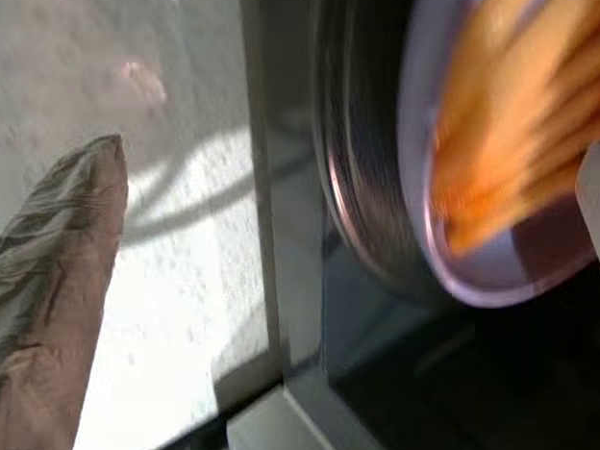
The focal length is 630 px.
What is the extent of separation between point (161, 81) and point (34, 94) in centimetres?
3.6

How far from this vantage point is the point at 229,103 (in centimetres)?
20.2

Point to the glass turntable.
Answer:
[355, 87]

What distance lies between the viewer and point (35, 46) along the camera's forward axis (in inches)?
6.20

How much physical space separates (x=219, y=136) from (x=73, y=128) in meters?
0.049

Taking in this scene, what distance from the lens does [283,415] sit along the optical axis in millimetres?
271

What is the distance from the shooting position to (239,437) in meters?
0.283

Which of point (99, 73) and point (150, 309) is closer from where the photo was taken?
point (99, 73)

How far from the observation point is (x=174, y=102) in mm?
190

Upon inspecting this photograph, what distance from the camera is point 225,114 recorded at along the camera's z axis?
0.204 meters

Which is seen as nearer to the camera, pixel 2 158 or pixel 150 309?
pixel 2 158

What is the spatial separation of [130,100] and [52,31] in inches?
1.21

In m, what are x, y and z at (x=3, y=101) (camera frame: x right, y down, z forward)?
(-0.076, -0.032, 0.162)

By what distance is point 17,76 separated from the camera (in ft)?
0.524

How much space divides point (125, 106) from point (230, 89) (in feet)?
0.113

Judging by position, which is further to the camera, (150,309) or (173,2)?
(150,309)

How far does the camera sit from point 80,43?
0.537ft

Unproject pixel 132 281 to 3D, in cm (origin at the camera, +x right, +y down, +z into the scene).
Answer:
(-6.0, 2.0, 22.6)
